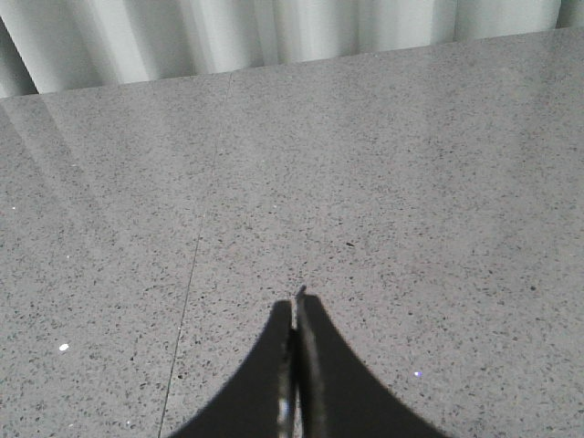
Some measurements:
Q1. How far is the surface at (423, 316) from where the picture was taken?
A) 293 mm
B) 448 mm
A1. A

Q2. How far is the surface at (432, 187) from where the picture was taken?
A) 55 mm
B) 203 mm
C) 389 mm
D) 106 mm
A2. C

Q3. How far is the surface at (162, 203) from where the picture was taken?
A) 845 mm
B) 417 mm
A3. B

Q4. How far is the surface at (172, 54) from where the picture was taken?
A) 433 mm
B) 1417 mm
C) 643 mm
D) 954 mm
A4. C

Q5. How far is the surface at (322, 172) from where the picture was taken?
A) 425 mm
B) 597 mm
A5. A

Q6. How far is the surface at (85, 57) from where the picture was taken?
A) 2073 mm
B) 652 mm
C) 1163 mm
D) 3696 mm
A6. B

